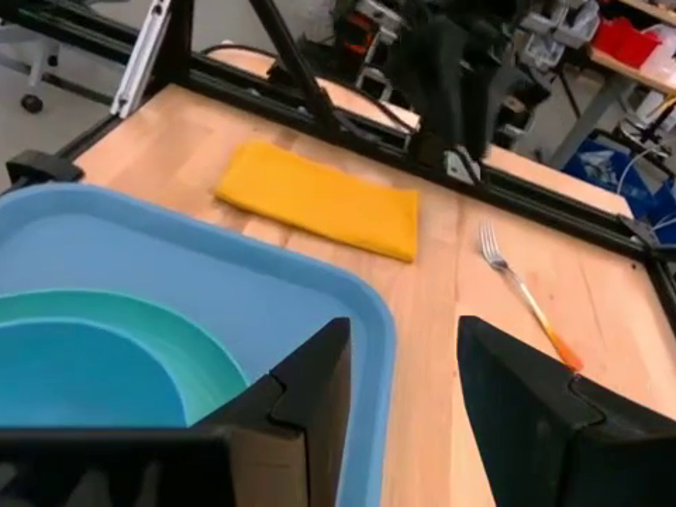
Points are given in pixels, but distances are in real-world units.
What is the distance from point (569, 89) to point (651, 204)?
1.550m

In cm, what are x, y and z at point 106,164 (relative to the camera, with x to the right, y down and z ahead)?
(-23.9, -9.2, 47.8)

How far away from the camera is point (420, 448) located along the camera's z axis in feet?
1.163

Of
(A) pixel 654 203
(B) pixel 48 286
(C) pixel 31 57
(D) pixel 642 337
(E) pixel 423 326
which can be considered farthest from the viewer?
(A) pixel 654 203

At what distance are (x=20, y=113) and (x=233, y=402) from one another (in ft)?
7.133

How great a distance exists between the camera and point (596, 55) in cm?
184.7

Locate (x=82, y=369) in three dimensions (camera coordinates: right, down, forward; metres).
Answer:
(-0.145, 0.066, 0.263)

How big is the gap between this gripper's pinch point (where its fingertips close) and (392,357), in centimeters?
28.4

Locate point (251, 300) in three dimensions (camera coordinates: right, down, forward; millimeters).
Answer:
(-76, 42, 406)

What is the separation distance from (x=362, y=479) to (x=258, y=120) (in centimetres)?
46.6

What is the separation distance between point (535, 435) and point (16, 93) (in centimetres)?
231.6

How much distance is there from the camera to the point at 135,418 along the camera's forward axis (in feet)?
0.855

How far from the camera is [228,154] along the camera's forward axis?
545 mm

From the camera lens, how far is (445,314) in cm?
46.4

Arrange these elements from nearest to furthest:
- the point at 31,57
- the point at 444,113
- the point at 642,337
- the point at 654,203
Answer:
the point at 444,113
the point at 642,337
the point at 31,57
the point at 654,203

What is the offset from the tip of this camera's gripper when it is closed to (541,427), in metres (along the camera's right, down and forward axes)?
(0.014, 0.006, -0.044)

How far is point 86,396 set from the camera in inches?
10.51

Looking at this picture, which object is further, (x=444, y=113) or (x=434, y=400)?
(x=434, y=400)

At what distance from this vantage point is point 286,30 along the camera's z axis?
55.1cm

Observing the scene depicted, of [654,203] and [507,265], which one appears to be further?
[654,203]

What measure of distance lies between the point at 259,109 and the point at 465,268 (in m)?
0.341

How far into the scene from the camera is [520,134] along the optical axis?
2.238 metres

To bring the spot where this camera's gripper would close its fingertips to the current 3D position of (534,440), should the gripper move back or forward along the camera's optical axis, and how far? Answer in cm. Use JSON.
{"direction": "back", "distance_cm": 4.2}

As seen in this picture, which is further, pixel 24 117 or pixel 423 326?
pixel 24 117

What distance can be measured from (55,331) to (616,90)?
2.584m

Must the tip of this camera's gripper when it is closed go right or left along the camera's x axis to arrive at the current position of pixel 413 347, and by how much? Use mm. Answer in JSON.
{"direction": "right", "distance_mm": 56}

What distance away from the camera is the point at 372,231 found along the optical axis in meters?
0.507
